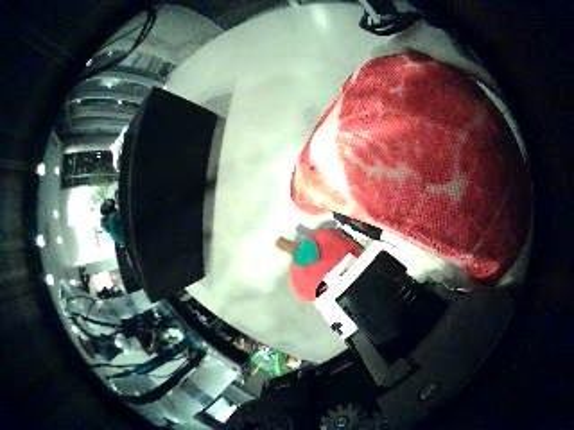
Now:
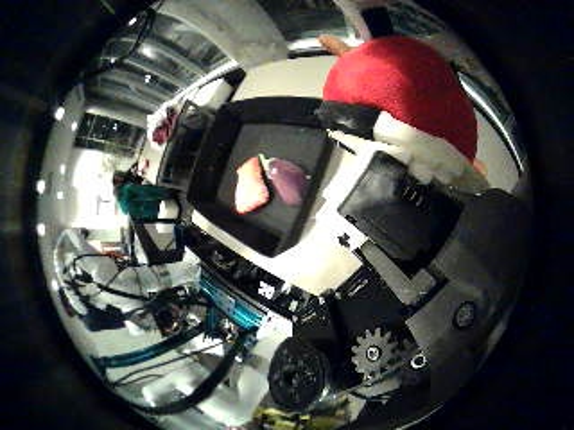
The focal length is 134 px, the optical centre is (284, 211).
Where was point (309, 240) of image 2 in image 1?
[211, 273]
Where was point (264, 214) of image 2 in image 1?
hidden
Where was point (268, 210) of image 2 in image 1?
hidden
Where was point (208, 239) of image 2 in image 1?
hidden
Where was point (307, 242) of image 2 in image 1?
[211, 275]
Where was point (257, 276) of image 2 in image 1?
hidden
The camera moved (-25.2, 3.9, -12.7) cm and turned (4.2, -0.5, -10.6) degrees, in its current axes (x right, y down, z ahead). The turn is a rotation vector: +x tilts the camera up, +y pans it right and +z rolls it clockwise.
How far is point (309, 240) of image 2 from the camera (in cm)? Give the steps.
Same point in image 1: (211, 273)
Lens distortion: too large to triangulate
Depth by eye ≈ 37.7 cm
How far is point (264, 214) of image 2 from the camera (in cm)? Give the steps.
Same point in image 1: hidden, so can't triangulate
Depth by eye ≈ 43.1 cm
